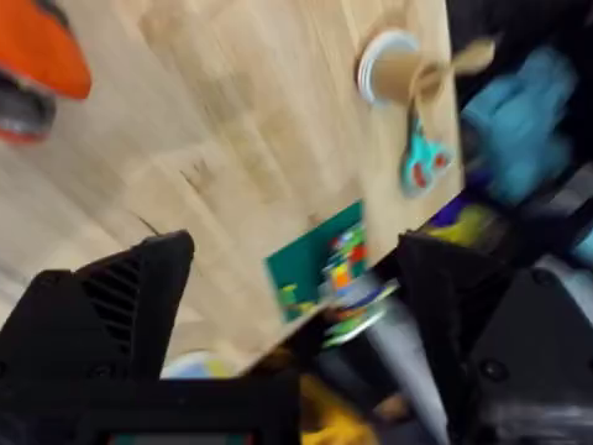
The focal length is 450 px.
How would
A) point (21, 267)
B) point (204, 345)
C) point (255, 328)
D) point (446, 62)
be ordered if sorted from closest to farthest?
point (21, 267) → point (446, 62) → point (204, 345) → point (255, 328)

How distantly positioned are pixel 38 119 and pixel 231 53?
7.17 inches

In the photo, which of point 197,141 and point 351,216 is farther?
point 351,216

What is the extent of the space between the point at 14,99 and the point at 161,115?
0.130 meters

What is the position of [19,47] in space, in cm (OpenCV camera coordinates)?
(-14.7, -9.3, 23.6)

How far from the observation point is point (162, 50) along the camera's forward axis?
37.3 centimetres

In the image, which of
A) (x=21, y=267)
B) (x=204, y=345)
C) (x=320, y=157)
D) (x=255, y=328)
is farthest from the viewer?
(x=255, y=328)

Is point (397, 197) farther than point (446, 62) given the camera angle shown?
Yes

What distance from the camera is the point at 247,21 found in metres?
0.402

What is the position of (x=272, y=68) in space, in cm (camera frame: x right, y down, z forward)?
(-2.4, -15.1, 44.2)

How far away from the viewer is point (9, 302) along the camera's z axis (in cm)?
41.9

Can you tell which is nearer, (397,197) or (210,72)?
(210,72)

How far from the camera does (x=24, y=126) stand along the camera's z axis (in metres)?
0.279

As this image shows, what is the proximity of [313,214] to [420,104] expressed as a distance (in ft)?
0.661

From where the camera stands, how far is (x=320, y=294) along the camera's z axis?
2.335 feet

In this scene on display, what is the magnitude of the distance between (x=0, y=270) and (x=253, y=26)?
1.028 feet

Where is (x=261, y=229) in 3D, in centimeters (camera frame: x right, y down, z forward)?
(-4.3, 0.8, 55.5)

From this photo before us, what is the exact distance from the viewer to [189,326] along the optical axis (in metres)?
0.580

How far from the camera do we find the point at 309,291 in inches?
27.10

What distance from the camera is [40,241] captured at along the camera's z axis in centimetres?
40.3

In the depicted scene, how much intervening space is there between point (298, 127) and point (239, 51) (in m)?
0.116

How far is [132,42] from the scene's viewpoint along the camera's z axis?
35.8 centimetres
